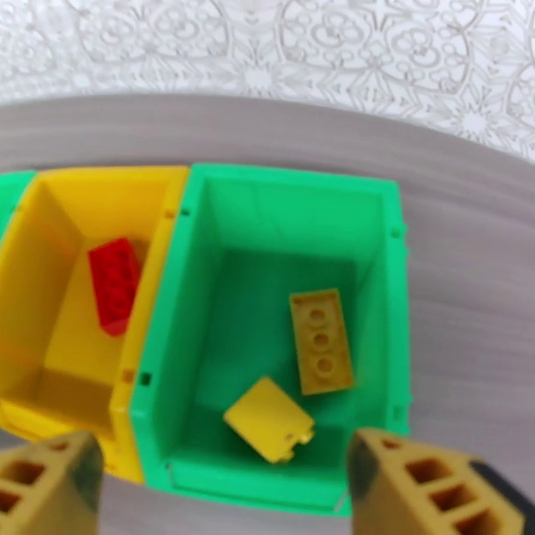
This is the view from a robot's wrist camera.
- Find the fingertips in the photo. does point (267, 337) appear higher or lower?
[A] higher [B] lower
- A
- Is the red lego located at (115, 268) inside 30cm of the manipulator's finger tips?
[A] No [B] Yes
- B
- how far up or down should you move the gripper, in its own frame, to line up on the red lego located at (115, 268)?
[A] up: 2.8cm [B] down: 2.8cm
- B
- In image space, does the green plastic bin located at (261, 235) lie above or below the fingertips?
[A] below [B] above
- B
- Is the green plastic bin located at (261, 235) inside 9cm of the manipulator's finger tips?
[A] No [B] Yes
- A
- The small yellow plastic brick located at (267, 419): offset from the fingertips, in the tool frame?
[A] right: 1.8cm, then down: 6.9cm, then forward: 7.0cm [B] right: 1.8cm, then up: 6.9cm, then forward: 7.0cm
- A
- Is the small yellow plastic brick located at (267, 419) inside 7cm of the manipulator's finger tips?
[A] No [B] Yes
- A
